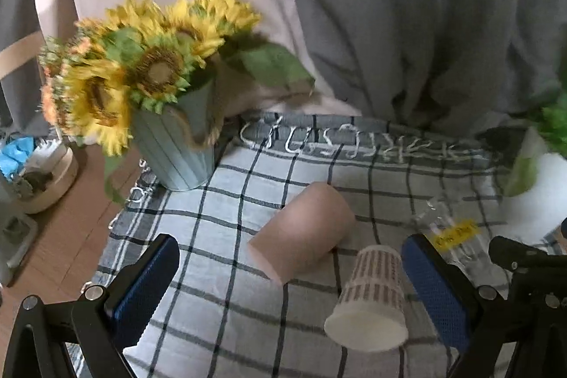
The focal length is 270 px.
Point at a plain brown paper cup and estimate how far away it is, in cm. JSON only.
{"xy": [309, 227], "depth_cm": 26.6}
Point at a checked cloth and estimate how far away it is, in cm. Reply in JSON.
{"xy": [233, 352], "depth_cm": 21.1}
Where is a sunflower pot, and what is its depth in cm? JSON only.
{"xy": [163, 138], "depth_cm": 30.3}
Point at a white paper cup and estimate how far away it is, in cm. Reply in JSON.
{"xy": [367, 320], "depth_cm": 18.4}
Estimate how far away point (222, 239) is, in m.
0.321
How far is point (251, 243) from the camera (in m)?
0.259
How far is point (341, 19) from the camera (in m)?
0.342
